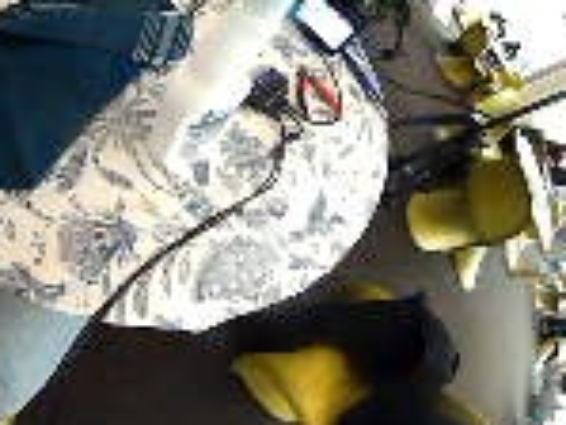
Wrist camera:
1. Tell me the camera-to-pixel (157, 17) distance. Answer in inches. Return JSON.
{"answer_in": 12.2}
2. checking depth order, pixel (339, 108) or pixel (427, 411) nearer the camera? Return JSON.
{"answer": "pixel (339, 108)"}
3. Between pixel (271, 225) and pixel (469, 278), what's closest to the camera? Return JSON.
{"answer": "pixel (271, 225)"}
